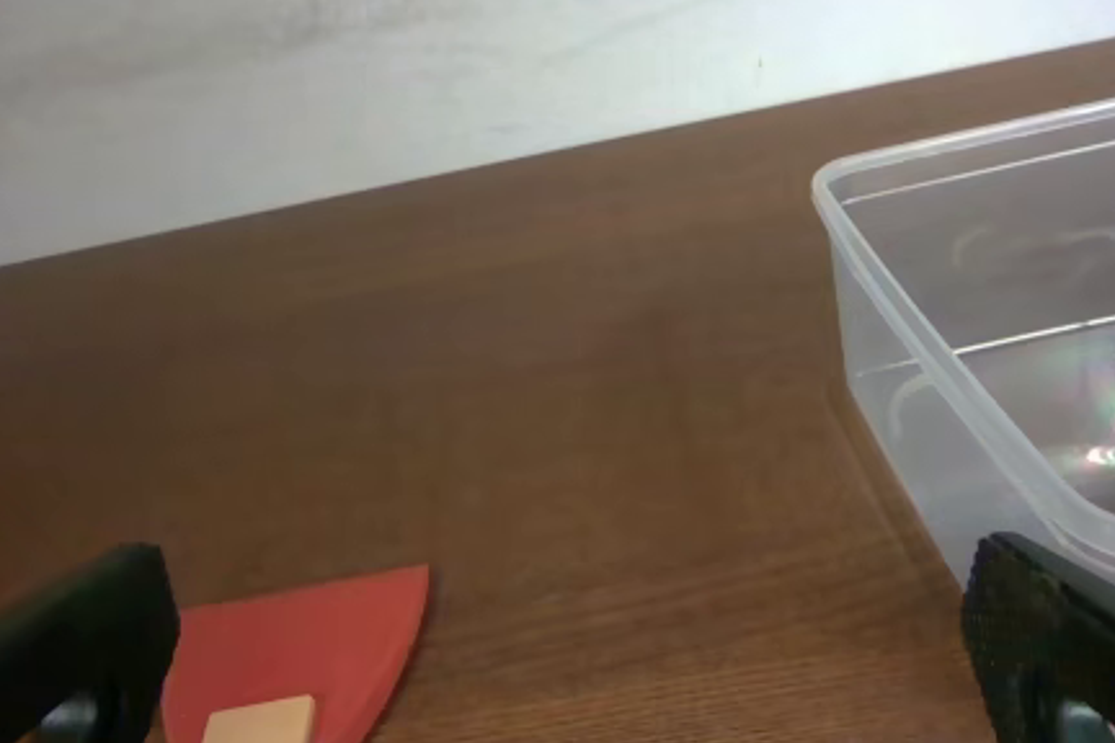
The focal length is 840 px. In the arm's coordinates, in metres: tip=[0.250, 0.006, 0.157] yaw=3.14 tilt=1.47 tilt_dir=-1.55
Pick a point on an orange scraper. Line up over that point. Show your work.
Orange scraper: pixel (300, 643)
Spot straight below the gripper: below the picture
Gap right in the picture ≈ -0.125 m
Gap up in the picture ≈ 0.113 m
Picture right, in the arm's axes = (cos(yaw), sin(yaw)) = (cos(3.14), sin(3.14)) = (-1.000, 0.002)
Picture up, in the arm's axes = (-sin(yaw), cos(yaw)) = (-0.002, -1.000)
Move = gap right * picture right + gap up * picture up = -0.125 * (-1.000, 0.002) + 0.113 * (-0.002, -1.000) = (0.125, -0.113) m
Goal = tip + move = (0.250, 0.006) + (0.125, -0.113) = (0.375, -0.107) m
Length of the move = sqrt(0.125^2 + (-0.113)^2) = 0.169 m
Lined up before the move (within 0.02 m)? 0.169 >= 0.02, so no
